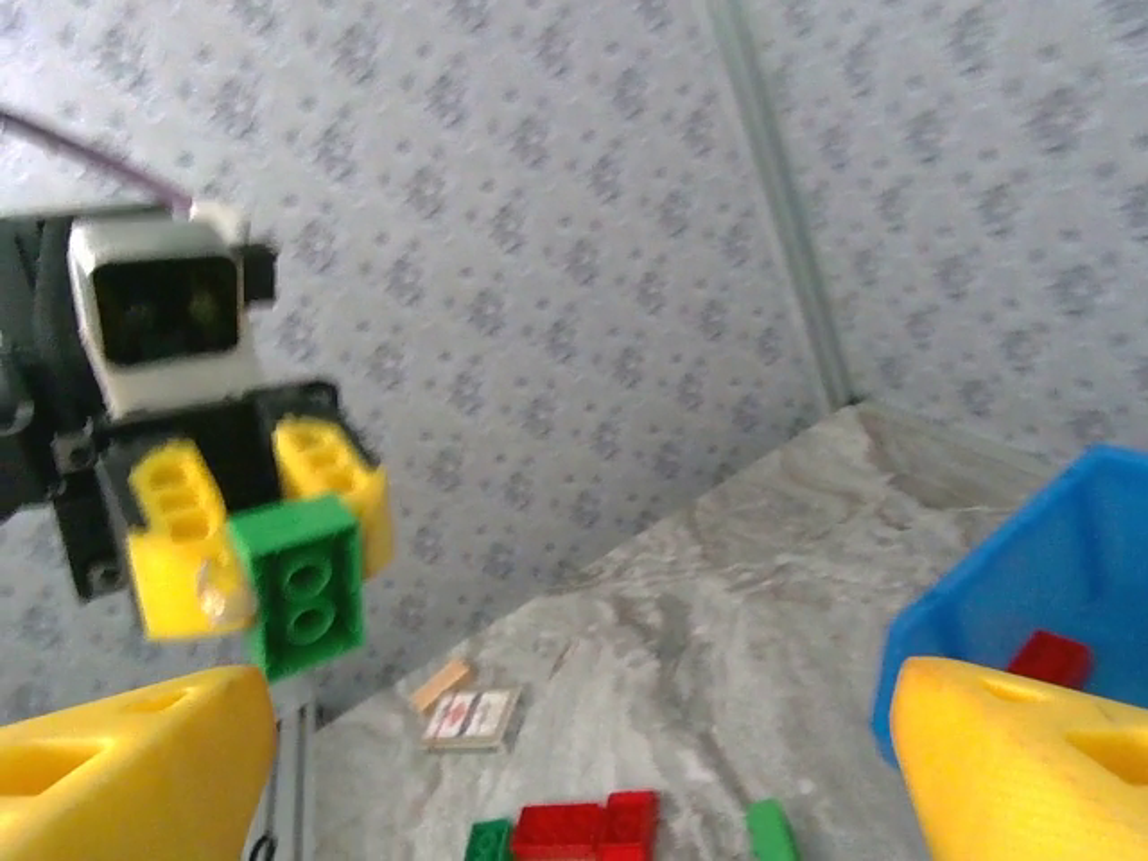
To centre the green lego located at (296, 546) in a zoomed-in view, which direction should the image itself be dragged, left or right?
right
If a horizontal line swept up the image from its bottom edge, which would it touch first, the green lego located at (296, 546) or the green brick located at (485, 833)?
the green brick
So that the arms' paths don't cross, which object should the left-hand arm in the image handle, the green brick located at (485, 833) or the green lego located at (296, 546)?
the green lego
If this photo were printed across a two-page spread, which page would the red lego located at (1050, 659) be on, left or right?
right
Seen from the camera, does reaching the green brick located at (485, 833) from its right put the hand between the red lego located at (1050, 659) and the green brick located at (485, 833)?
yes
